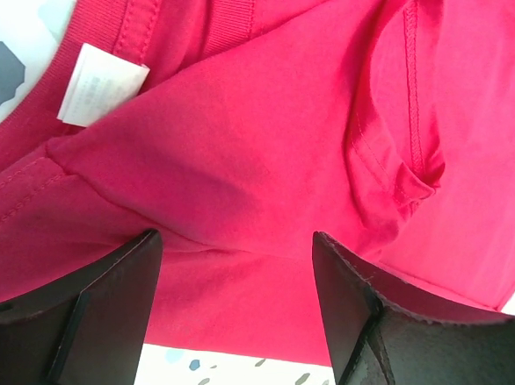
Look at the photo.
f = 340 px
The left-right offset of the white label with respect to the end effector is 0.040 meters to the left.
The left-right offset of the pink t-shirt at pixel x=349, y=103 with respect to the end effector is 0.060 meters to the right.
